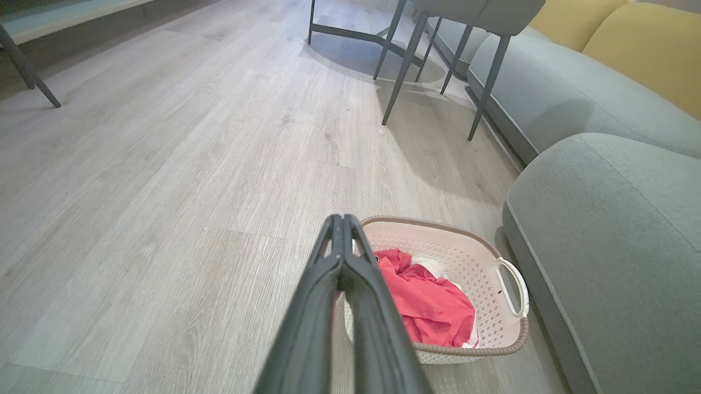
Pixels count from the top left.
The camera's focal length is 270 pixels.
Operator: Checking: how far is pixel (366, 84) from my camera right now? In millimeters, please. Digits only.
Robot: 1365
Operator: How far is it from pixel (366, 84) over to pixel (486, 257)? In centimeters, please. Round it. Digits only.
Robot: 109
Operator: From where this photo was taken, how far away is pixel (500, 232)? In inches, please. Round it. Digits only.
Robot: 30
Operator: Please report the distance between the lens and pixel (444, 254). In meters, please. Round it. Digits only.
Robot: 0.57
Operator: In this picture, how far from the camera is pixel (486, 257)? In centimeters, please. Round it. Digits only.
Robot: 52
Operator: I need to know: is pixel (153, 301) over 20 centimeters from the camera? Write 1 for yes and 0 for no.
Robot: 1
